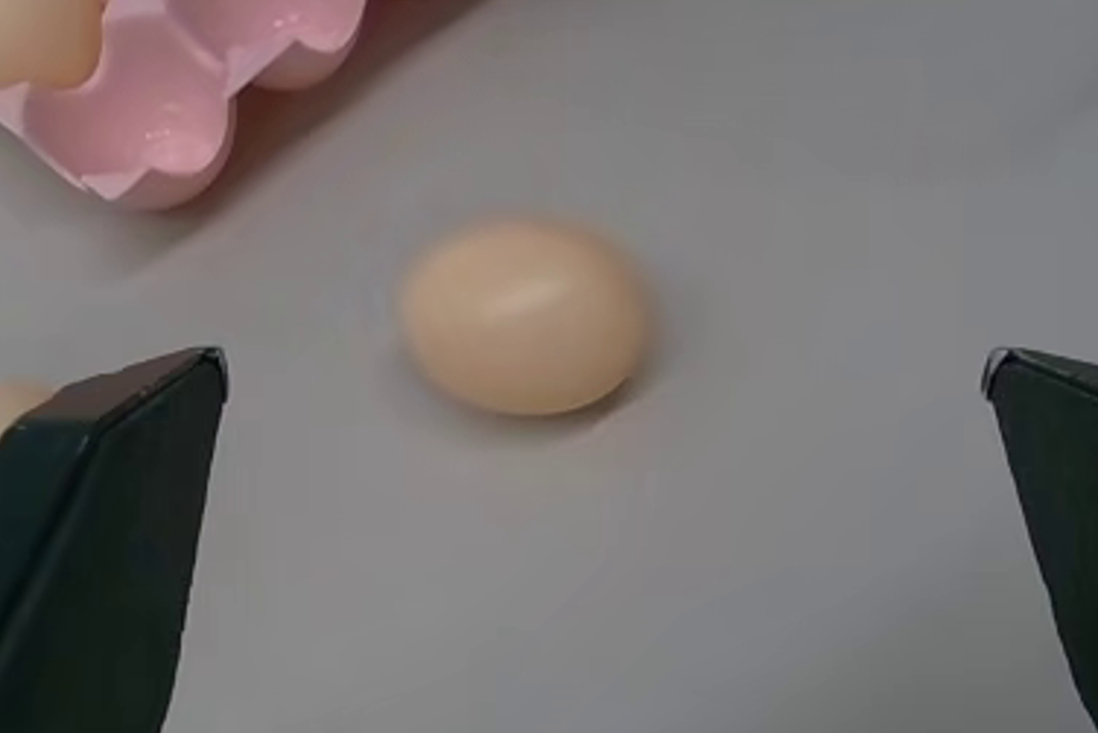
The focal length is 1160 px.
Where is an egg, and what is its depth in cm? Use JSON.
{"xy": [527, 313], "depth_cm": 21.5}
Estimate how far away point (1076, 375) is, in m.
0.089
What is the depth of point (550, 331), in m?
0.216
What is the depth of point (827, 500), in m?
0.212
